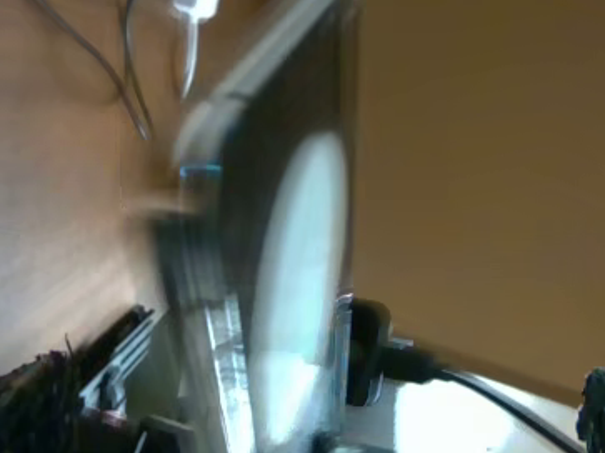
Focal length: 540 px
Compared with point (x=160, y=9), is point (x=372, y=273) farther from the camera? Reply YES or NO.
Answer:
YES
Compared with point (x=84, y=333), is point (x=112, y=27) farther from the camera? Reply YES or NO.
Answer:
NO
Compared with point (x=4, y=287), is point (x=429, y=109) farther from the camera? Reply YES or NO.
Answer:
YES
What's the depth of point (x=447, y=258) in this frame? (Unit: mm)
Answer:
895
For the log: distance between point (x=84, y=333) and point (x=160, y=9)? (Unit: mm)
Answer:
313
